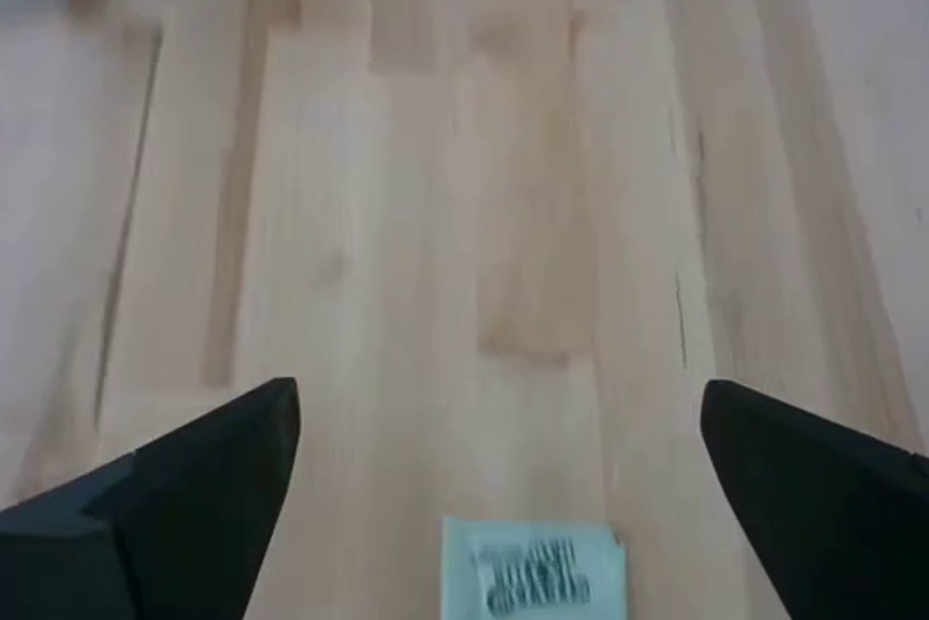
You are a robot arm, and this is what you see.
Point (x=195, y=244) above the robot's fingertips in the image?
yes
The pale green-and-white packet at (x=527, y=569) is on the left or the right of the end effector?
right
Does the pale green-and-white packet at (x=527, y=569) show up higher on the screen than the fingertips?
no
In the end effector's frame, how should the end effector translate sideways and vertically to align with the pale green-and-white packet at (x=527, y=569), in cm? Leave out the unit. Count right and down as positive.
1.5, 9.5
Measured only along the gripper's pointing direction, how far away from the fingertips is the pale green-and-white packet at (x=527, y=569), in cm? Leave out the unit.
5.5
